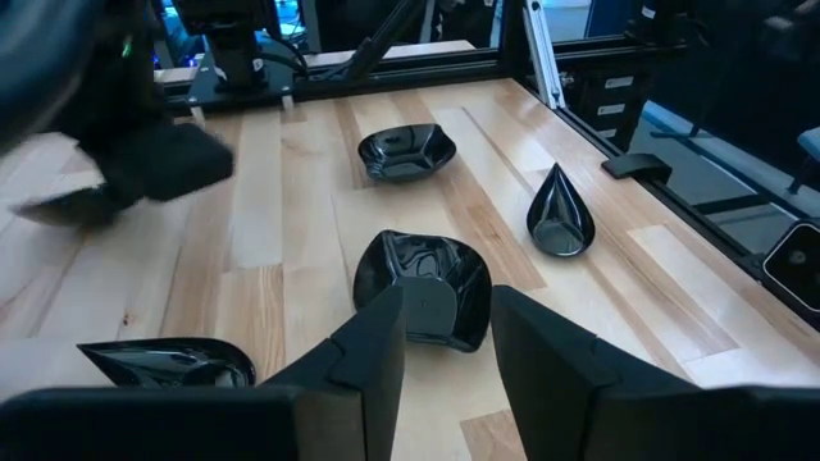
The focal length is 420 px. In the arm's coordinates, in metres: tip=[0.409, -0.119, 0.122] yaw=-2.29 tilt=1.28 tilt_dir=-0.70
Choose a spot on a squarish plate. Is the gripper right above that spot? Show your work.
Squarish plate: at (423, 288)
Where the gripper would land: below the picture
Error right in the picture: about -0.011 m
Error up in the picture: about 0.111 m
Picture right, in the arm's axes = (cos(yaw), sin(yaw)) = (cos(-2.29), sin(-2.29)) = (-0.659, -0.752)
Picture up, in the arm's axes = (-sin(yaw), cos(yaw)) = (0.752, -0.659)
Move = error right * picture right + error up * picture up = -0.011 * (-0.659, -0.752) + 0.111 * (0.752, -0.659) = (0.091, -0.065) m
Target = tip + move = (0.409, -0.119) + (0.091, -0.065) = (0.500, -0.184) m
Distance to move = sqrt(0.091^2 + (-0.065)^2) = 0.112 m
Lined up (within 0.02 m)? 0.112 >= 0.02, so no
